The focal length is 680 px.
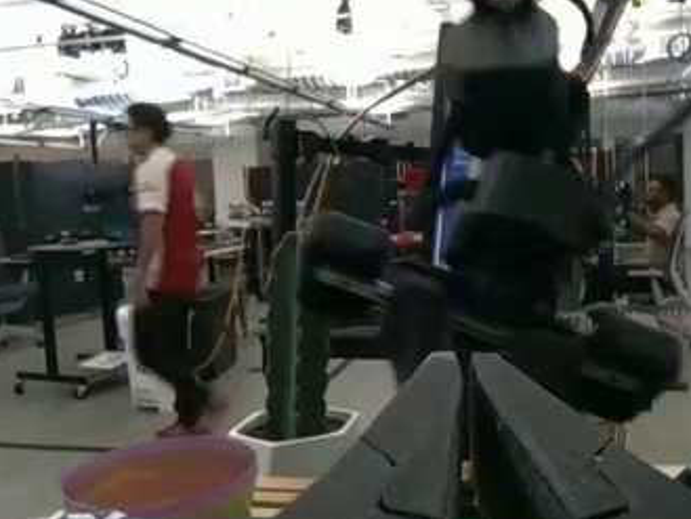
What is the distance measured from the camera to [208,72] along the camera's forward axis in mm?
5561

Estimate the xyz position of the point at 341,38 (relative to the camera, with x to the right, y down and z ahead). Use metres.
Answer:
(-0.022, -1.695, 5.255)

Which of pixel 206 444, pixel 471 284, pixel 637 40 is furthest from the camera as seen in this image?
pixel 637 40

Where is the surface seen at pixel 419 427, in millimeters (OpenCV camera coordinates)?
(8, 19, 77)

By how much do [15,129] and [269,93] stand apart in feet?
6.649

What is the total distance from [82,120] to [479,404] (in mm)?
6064

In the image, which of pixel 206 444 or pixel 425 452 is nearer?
pixel 425 452

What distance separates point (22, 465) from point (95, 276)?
2.184m

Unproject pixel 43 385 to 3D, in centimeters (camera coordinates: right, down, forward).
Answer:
(-199.1, 83.5, 466.5)

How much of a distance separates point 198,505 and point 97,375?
447.4cm

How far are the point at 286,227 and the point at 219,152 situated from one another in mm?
4494

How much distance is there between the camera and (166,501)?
1.482ft

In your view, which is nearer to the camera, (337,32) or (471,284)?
(471,284)

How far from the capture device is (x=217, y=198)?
5.706 meters

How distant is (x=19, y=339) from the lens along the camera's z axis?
5747mm

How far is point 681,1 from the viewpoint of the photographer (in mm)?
4687

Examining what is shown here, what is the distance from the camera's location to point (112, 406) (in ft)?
13.667

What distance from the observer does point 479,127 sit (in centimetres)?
35.3

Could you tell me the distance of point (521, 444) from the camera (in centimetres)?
7.3

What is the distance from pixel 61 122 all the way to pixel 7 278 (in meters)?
1.302

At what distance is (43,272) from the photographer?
4.708 meters

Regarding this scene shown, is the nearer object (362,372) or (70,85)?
(362,372)

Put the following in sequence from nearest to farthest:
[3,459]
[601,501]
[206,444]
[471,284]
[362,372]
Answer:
1. [601,501]
2. [471,284]
3. [206,444]
4. [3,459]
5. [362,372]
